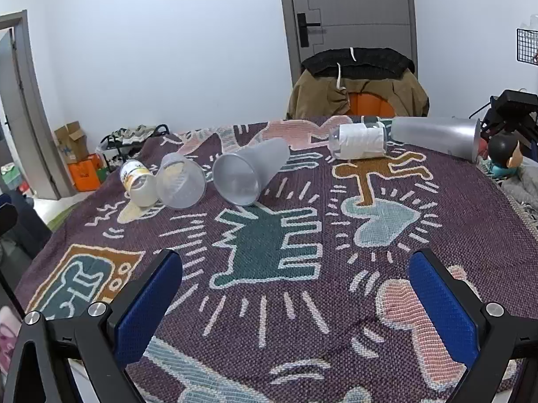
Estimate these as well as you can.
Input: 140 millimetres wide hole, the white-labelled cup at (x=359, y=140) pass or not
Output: yes
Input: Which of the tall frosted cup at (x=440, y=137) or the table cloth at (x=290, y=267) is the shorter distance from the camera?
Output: the table cloth
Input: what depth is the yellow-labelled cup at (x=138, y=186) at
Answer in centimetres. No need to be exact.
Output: approx. 42 centimetres
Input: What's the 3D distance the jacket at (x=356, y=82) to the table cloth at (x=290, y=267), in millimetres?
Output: approx. 988 millimetres
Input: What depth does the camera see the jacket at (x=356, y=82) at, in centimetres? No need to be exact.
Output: approx. 110 centimetres
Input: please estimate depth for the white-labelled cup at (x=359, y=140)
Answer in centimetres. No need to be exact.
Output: approx. 47 centimetres
